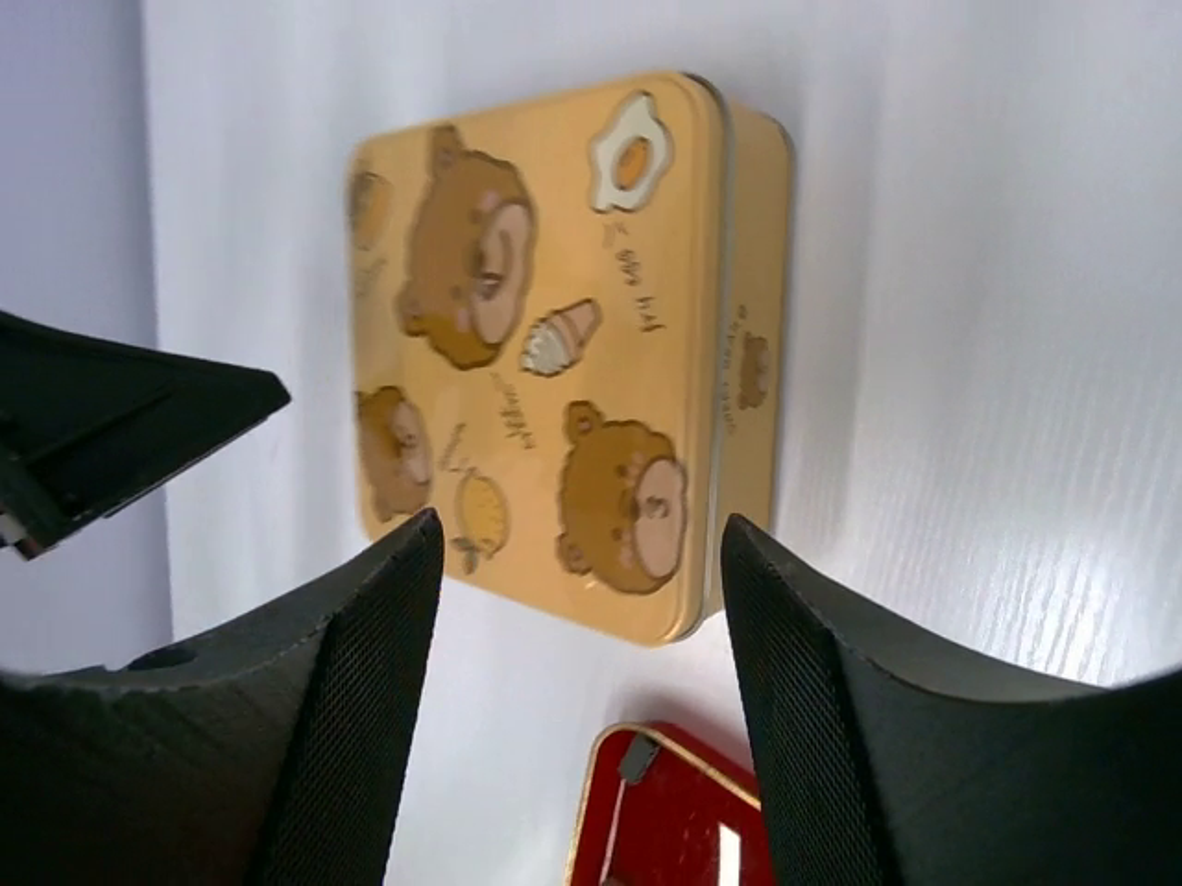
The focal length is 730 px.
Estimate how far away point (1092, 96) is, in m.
0.19
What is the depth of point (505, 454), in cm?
26.5
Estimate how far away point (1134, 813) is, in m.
0.04
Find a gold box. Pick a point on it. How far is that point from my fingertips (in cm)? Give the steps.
Where the fingertips would meet: at (580, 529), depth ≈ 14.9 cm
Gold box: at (573, 253), depth ≈ 23.3 cm
Forward = object depth − fingertip depth = 23.3 − 14.9 = 8.4 cm
Right of the fingertips ≈ -0.4 cm
Down from the fingertips ≈ -7.9 cm
Straight-line distance = √(forward² + right² + down²) = √(8.4² + (-0.4)² + (-7.9)²) = 11.5 cm
